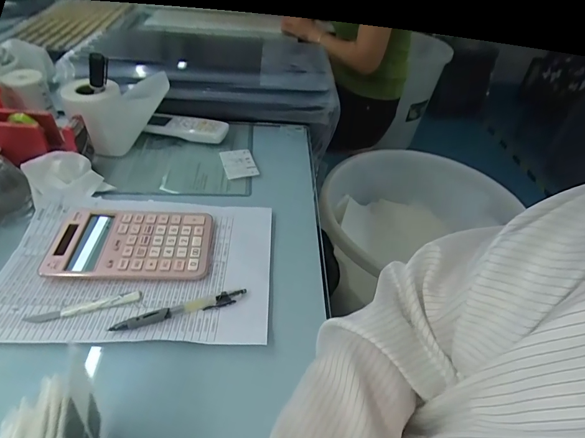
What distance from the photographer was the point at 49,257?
0.42 meters

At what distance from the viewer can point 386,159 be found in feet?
3.47

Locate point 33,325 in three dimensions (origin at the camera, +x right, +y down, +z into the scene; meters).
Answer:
(-0.257, 0.105, 0.379)

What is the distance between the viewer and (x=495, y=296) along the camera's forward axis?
0.790ft

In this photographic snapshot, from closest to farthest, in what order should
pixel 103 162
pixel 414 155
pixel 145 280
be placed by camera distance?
pixel 145 280
pixel 103 162
pixel 414 155

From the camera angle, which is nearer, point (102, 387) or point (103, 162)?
point (102, 387)

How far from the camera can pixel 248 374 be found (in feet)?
1.22

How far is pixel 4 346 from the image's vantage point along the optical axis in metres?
0.36

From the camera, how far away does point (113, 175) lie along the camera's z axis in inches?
23.38

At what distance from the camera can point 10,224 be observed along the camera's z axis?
49.5 cm

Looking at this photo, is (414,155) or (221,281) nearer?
(221,281)

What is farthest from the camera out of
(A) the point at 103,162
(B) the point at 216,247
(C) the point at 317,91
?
(C) the point at 317,91

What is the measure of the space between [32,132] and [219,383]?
421 millimetres

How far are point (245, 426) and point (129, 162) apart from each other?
1.441 feet

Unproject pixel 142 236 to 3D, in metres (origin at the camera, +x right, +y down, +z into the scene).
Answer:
(-0.180, 0.021, 0.459)

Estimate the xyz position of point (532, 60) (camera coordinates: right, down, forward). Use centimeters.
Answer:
(144.7, -95.9, 229.9)

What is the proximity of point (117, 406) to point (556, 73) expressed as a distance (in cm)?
233.7

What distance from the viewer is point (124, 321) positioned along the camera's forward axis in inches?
15.00

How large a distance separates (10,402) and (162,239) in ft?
0.70

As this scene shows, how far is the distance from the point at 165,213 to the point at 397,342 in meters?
0.33

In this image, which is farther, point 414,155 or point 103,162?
point 414,155

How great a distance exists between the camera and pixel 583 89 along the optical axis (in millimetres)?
1805

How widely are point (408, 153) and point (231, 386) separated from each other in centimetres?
87.1
